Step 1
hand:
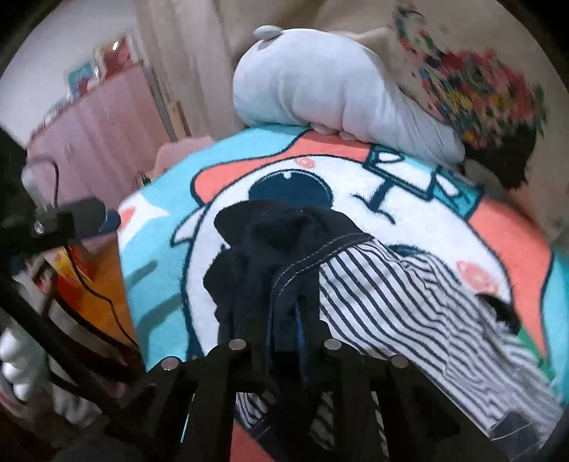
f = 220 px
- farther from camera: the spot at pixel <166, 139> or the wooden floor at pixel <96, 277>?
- The spot at pixel <166, 139> is deeper.
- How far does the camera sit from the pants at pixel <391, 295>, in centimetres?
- It's roughly 10.1 cm from the lens.
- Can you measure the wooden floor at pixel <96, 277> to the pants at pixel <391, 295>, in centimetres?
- ~187.2 cm
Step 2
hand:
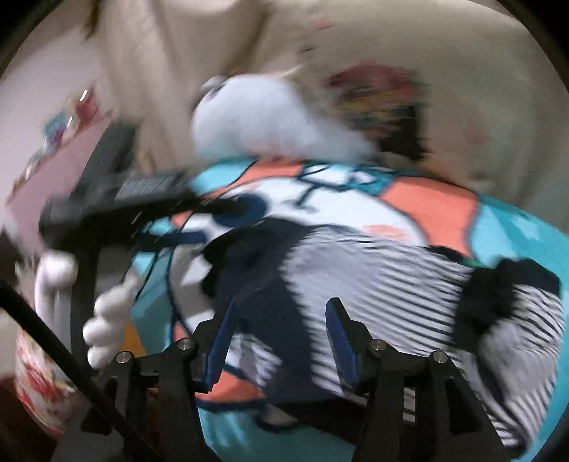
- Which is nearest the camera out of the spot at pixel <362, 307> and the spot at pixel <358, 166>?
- The spot at pixel <362, 307> sits closer.
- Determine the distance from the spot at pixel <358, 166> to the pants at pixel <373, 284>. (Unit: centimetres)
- Around 23.2 cm, point to point.
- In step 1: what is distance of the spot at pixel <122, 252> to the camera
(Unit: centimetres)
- Estimated at 21.5 cm.
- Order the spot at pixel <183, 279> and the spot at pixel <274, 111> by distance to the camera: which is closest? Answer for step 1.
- The spot at pixel <183, 279> is closest.
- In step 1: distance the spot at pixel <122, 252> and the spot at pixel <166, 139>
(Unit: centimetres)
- The distance is about 165.7 cm.
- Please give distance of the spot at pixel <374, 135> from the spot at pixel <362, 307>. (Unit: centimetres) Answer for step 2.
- Roughly 24.3 cm.
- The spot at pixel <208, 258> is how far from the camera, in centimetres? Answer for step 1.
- Around 18.0 cm.
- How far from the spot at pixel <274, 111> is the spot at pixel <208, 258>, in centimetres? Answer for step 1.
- About 29.3 cm, straight-line.
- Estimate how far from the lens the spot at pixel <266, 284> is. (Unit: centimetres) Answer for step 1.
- 11.2 cm, roughly.
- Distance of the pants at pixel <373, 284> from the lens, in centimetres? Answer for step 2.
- About 15.3 cm from the camera.
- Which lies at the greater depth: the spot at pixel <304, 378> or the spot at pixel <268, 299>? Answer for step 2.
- The spot at pixel <268, 299>.
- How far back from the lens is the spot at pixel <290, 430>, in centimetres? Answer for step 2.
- Roughly 9.5 cm.
